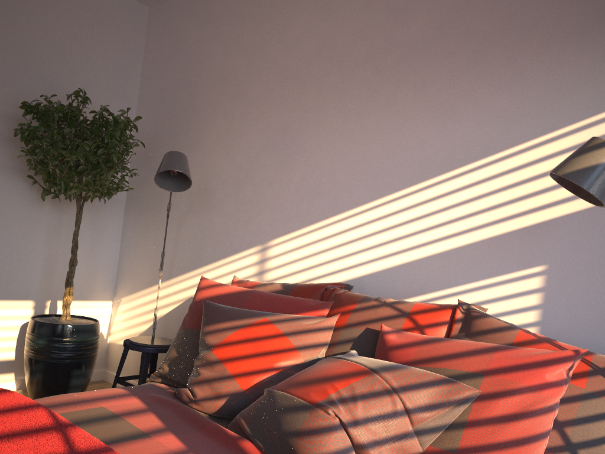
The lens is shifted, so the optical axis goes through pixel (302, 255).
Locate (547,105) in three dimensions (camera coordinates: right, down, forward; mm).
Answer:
(1034, -633, 2204)

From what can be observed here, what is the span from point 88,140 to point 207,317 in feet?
5.80

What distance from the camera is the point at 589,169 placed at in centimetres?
154

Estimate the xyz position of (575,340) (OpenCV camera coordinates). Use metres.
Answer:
(1.08, 0.33, 2.07)

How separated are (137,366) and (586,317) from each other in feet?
9.72

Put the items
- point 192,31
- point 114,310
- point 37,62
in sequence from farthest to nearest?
point 114,310 → point 192,31 → point 37,62

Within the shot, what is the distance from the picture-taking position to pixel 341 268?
2.78m

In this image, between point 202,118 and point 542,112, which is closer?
point 542,112

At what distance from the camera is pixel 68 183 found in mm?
3205

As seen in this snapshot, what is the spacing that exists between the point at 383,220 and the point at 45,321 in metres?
2.23

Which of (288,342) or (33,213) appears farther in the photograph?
(33,213)

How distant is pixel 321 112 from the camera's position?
2946mm

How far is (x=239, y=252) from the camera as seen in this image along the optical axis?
10.7 ft

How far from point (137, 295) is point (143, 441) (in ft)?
8.13

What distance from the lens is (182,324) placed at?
2.50 metres

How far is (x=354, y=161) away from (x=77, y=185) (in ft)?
5.59

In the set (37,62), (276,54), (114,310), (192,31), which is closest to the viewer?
(276,54)

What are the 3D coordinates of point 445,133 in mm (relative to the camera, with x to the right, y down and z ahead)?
(679, -577, 2478)

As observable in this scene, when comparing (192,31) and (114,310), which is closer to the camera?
(192,31)

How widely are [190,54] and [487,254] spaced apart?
8.42ft

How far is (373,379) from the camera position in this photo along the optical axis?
5.27ft

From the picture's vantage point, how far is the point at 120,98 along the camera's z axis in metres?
3.95

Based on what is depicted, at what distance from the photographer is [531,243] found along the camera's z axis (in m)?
2.20
